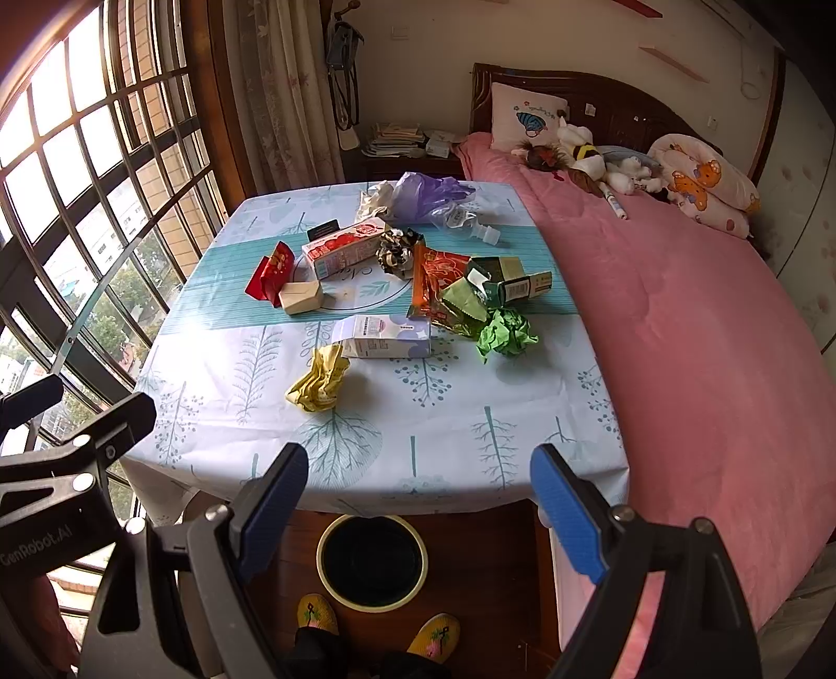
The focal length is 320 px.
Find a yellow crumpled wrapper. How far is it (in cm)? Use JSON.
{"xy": [319, 384], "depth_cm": 30.8}
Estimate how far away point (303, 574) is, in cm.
74.3
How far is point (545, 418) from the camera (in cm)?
32.2
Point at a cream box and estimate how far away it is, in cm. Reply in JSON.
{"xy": [302, 296], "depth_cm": 39.7}
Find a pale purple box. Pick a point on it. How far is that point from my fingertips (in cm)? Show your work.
Where the fingertips would meet: at (422, 447), depth ≈ 12.9 cm
Pale purple box: at (384, 337), depth ≈ 34.2 cm
Forward = object depth - fingertip depth = 34.2 - 12.9 = 21.3 cm
Right of the fingertips ≈ -3.8 cm
Down from the fingertips ≈ -6.1 cm
Distance = sqrt(forward^2 + right^2 + down^2) = sqrt(21.3^2 + (-3.8)^2 + (-6.1)^2) = 22.5 cm
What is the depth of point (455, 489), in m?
0.284
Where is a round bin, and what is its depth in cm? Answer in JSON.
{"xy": [372, 562], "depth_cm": 71.2}
